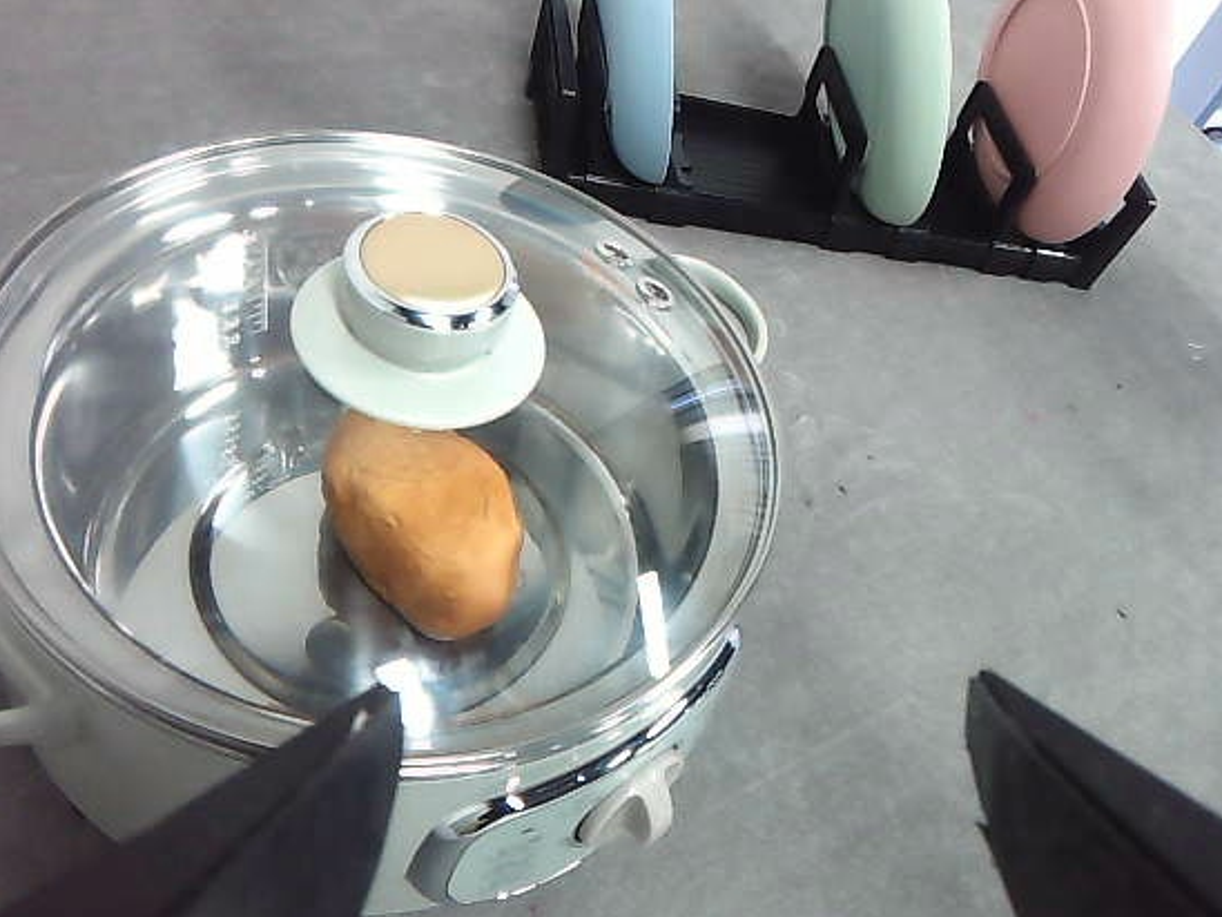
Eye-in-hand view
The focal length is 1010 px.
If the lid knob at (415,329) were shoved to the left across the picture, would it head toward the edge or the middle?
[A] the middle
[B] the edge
B
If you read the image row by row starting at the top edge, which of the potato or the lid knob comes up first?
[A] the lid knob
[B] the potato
A
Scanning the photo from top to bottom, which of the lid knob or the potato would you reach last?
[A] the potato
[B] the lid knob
A
